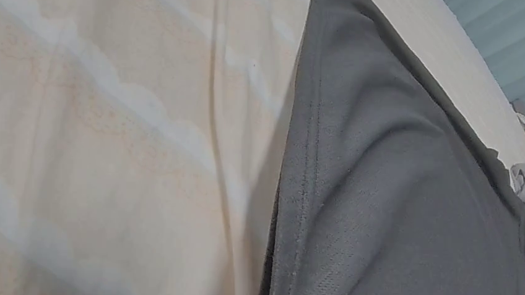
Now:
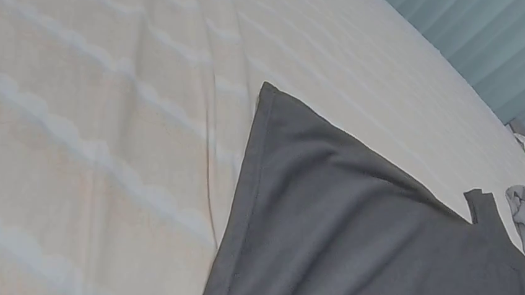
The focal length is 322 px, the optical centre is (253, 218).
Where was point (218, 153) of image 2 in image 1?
[225, 56]
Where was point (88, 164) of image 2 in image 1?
[45, 47]
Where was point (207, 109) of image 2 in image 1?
[215, 4]
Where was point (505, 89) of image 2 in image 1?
[514, 67]
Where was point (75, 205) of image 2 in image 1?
[19, 99]
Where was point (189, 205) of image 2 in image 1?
[183, 115]
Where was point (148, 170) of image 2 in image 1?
[129, 63]
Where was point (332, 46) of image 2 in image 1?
out of view
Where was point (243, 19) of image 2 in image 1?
out of view
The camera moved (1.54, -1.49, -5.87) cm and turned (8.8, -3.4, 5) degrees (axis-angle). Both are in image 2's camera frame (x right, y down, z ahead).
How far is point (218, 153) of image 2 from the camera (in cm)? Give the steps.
In image 1: (225, 56)
Lens distortion: too large to triangulate
Depth ≈ 24.9 cm
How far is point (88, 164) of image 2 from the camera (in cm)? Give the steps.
In image 1: (45, 47)
Lens distortion: too large to triangulate
Depth ≈ 19.2 cm
